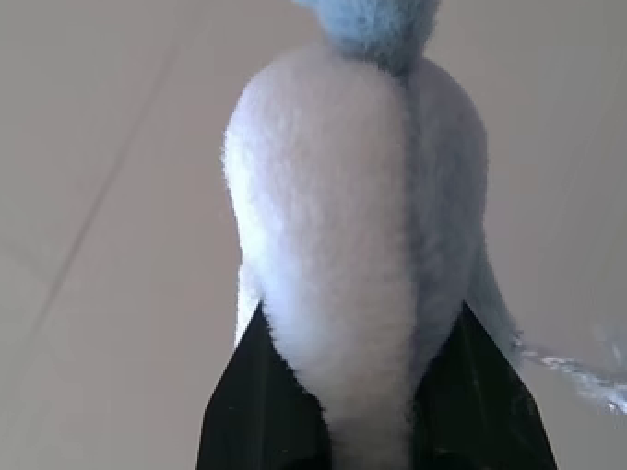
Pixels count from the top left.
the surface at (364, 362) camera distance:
9.1 cm
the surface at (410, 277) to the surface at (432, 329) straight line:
0.8 cm
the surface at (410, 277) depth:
9.1 cm
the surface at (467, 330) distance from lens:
9.9 cm
